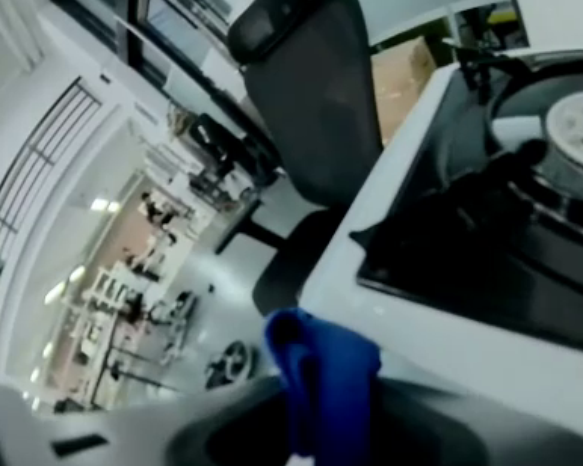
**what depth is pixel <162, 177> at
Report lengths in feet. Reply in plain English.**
In camera coordinates, pixel <162, 177> has a depth of 14.4 feet.

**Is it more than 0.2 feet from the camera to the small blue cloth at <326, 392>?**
Yes

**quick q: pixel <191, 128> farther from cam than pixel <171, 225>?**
No

